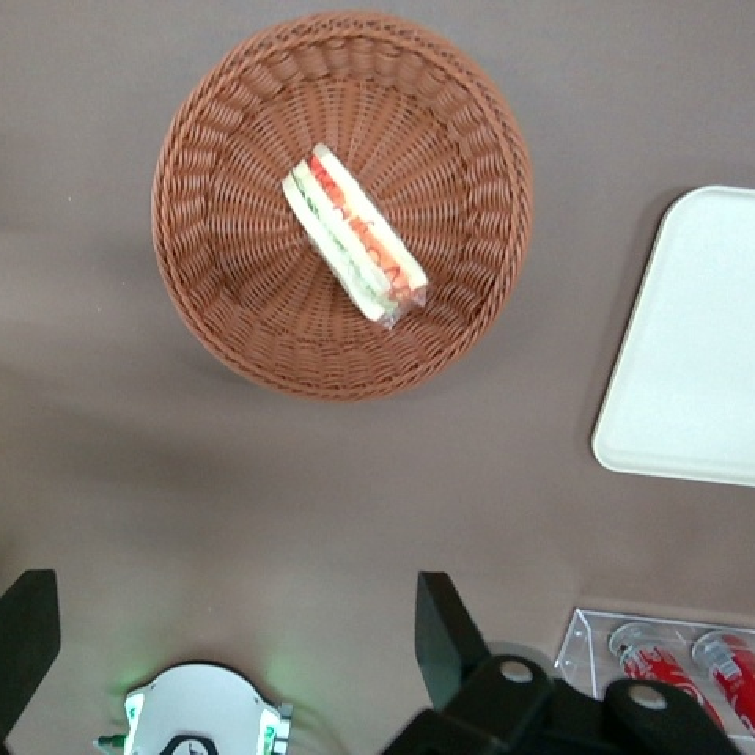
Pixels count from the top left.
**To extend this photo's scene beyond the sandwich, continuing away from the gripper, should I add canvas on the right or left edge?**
right

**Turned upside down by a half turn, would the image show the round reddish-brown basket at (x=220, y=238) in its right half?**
yes

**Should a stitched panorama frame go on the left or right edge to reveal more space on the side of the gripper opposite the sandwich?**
left

